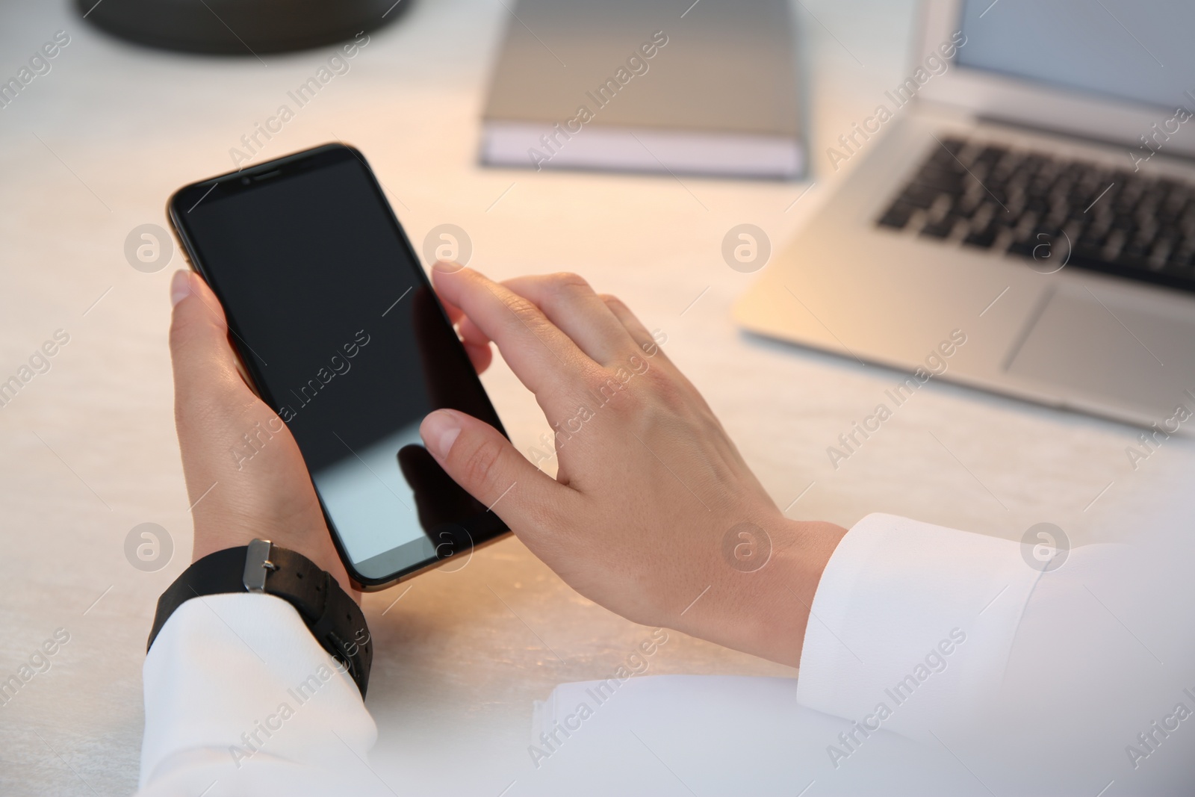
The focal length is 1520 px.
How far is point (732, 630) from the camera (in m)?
0.498
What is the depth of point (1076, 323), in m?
0.632
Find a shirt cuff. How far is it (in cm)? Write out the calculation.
Position in the image: (912, 627)
Edge pixels: (804, 705), (1017, 543)
Apparent size = √((1017 - 804)² + (705 - 543)²) = 268 px
True size ≈ 8.4 cm
Distance from the camera = focal length × true size / apparent size = 1520 × 8.4 / 268 = 47.6 cm
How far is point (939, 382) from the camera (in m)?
0.624
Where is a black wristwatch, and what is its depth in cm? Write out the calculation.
Position in the image: (284, 585)
Edge pixels: (191, 567), (368, 629)
Apparent size = √((368 - 191)² + (629 - 567)²) = 188 px
True size ≈ 5.9 cm
Distance from the camera = focal length × true size / apparent size = 1520 × 5.9 / 188 = 47.7 cm
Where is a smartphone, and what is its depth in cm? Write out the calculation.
Position in the image: (343, 352)
Edge pixels: (261, 165), (436, 563)
Apparent size = √((436 - 261)² + (563 - 165)²) = 435 px
True size ≈ 15.3 cm
Distance from the camera = focal length × true size / apparent size = 1520 × 15.3 / 435 = 53.5 cm
